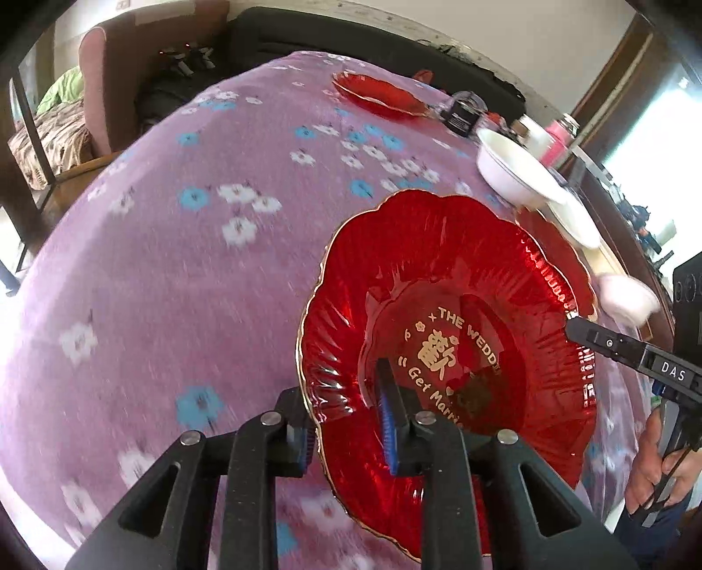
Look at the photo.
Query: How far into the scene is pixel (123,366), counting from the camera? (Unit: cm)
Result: 9.1 cm
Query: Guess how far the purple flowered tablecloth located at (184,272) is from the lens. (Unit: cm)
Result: 12.7 cm
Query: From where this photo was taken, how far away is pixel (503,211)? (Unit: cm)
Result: 29.2 cm
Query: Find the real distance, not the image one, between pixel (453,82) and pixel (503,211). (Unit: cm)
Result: 135.1 cm
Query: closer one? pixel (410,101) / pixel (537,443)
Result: Pixel (537,443)
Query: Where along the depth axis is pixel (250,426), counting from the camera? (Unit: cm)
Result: 7.1 cm
